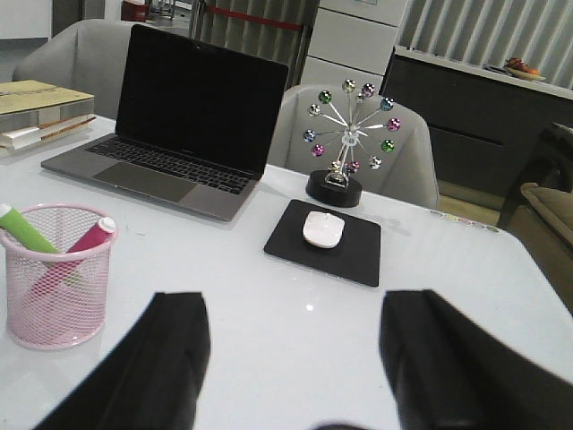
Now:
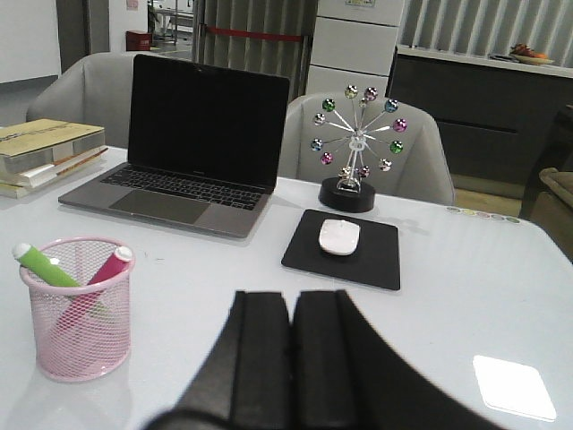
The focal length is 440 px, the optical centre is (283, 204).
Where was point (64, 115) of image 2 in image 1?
[54, 78]
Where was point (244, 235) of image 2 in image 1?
[229, 218]
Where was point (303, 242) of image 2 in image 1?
[287, 231]
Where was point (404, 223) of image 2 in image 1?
[387, 222]
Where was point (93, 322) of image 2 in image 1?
[69, 291]
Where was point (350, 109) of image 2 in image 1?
[346, 104]
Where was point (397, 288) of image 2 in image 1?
[376, 284]
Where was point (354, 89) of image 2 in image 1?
[352, 83]
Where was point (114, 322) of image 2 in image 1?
[91, 292]
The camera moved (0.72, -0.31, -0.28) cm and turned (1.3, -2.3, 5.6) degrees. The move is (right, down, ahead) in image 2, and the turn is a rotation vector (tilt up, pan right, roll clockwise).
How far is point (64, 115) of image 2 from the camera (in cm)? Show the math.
Same point in image 1: (54, 78)
Lens distortion: small
Corrected for the turn = (54, 78) rotated by (-1.3, 2.3, -5.6) degrees = (67, 113)
Disparity in x = 67 - 64 = 3 px, too small to triangulate
Depth ~ 117.3 cm
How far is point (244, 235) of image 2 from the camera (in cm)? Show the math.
Same point in image 1: (229, 218)
Lens distortion: small
Corrected for the turn = (229, 218) rotated by (-1.3, 2.3, -5.6) degrees = (249, 232)
Disparity in x = 249 - 244 = 5 px, too small to triangulate
Depth ~ 64.8 cm
